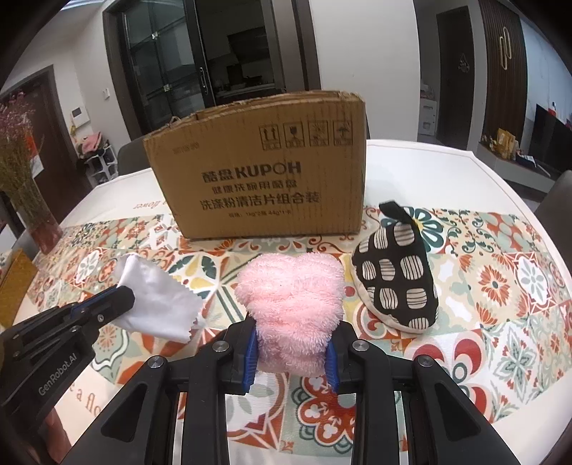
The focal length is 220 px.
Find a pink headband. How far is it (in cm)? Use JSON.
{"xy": [291, 308], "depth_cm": 8.9}
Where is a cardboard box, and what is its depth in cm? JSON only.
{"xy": [257, 179], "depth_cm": 21.1}
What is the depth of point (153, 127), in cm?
141.1
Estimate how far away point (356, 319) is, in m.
0.181
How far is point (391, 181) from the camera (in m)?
0.338
